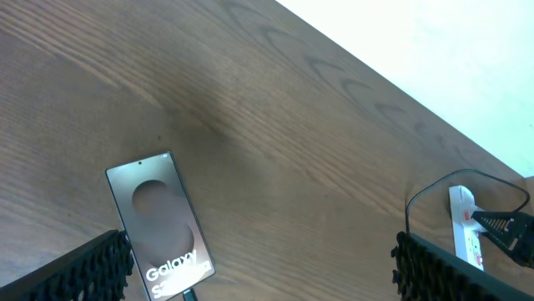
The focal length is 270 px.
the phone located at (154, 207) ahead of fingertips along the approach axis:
18 centimeters
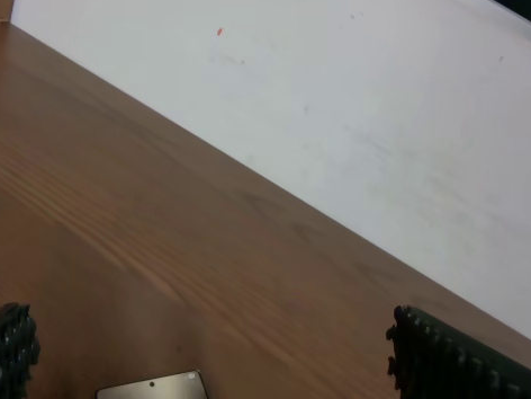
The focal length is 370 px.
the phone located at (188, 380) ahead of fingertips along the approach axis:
10 centimeters
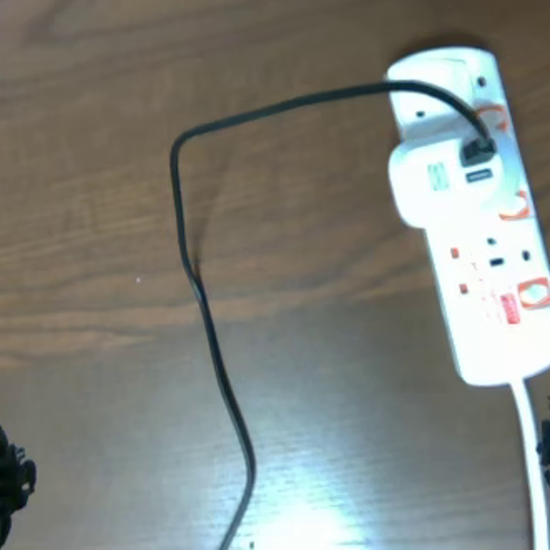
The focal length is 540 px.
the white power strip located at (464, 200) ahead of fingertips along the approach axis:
21 centimeters
